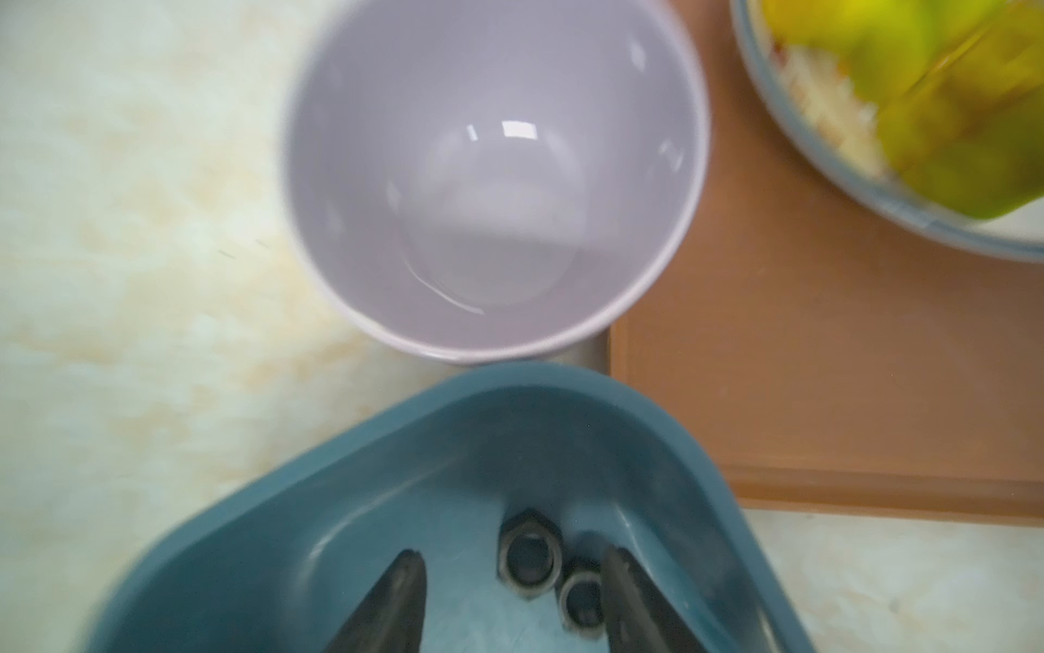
From where the picture was taken, the larger black nut @ (530, 538) is about 14cm away.
